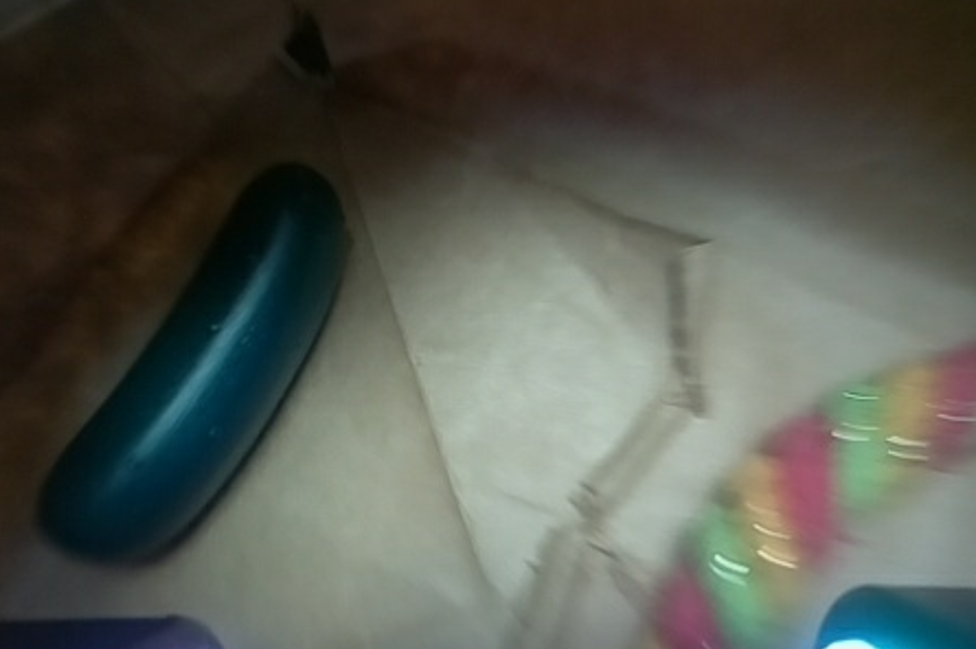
- longest side of the pickle: 75 mm
- the pickle width (real): 23 mm
- camera depth of the pickle: 116 mm
